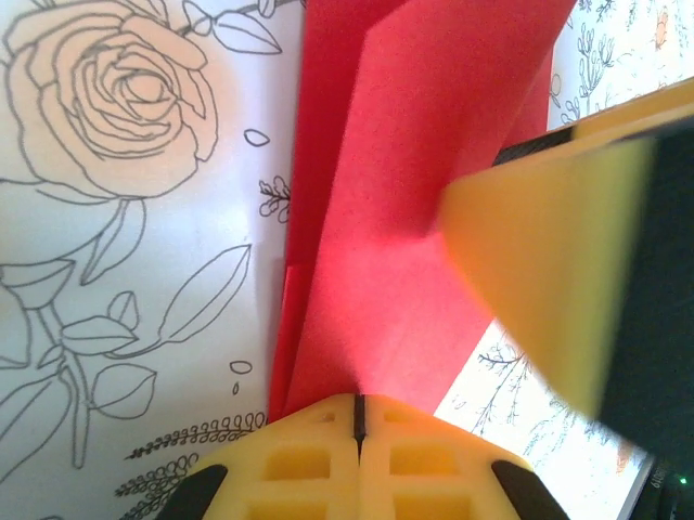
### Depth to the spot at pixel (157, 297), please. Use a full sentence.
The camera's distance to the spot at pixel (157, 297) comes out to 2.6 inches.

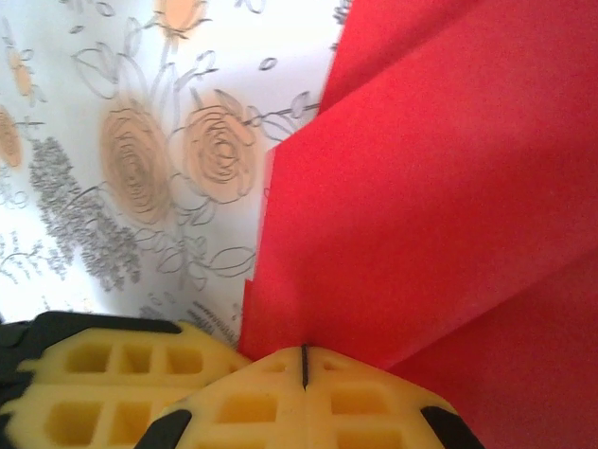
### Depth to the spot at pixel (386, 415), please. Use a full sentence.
The camera's distance to the spot at pixel (386, 415) comes out to 2.4 inches.

